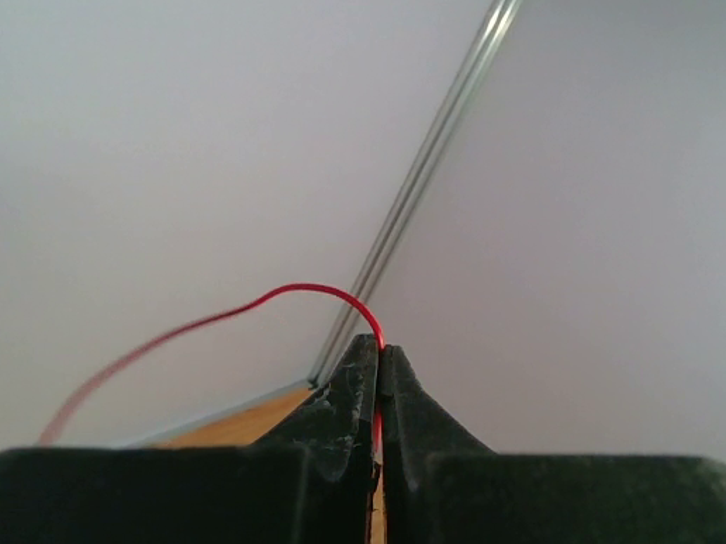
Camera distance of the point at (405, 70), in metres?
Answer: Approx. 0.840 metres.
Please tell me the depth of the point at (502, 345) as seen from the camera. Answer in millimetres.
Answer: Approx. 968 millimetres.
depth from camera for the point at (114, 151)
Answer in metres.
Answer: Approx. 0.565 metres.
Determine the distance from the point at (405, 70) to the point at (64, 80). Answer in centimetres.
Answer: Approx. 49.9 centimetres.
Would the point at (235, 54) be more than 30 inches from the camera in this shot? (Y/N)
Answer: N.
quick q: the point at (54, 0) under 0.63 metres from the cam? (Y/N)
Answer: Y.
